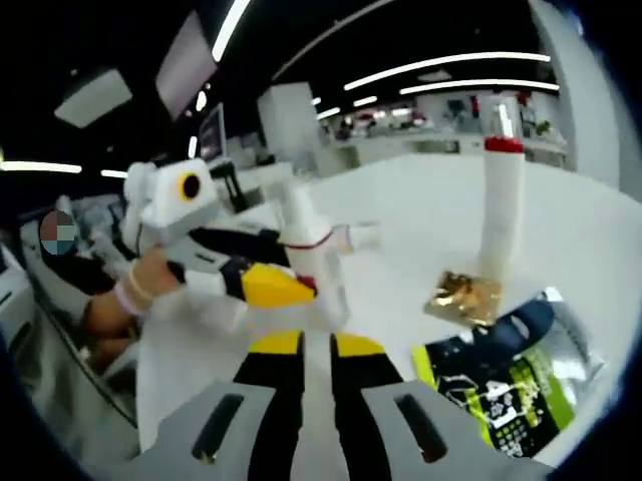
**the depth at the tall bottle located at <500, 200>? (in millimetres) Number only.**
127

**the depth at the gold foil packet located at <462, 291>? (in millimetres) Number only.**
157

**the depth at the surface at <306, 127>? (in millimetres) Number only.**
3708

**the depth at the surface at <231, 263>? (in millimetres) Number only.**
136

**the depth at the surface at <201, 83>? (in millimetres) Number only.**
567

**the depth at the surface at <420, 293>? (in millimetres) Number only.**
176

